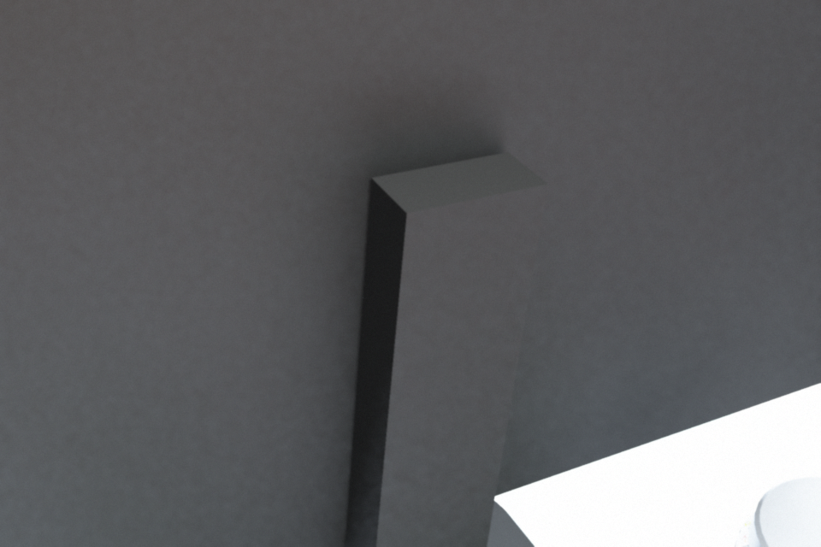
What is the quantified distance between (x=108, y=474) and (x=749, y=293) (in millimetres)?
301

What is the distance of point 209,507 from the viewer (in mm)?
423

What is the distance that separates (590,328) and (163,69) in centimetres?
23.1

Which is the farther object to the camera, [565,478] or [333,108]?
[565,478]

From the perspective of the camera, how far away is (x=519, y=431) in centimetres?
49.3

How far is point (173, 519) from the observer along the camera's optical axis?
1.369 ft

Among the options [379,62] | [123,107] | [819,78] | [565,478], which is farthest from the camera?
[565,478]

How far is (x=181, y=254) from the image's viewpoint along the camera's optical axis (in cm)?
35.7

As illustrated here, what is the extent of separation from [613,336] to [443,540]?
0.115 m

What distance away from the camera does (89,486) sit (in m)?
0.389

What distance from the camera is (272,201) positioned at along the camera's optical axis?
0.364 meters

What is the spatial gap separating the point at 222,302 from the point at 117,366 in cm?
4.0

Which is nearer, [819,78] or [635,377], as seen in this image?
[819,78]

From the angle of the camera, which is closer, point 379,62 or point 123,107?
point 123,107

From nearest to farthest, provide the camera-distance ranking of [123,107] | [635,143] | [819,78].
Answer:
[123,107] → [635,143] → [819,78]

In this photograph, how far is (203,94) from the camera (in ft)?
1.088

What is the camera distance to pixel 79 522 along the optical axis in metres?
0.396

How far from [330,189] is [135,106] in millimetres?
75

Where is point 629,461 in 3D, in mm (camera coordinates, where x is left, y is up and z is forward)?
(-134, -115, 687)

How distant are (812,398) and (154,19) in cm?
57.9

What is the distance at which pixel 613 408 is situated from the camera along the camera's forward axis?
1.703 feet

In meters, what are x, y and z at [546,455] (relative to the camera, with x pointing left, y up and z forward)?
(-0.062, -0.083, 0.512)

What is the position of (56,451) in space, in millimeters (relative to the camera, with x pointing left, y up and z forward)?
(118, -59, 374)
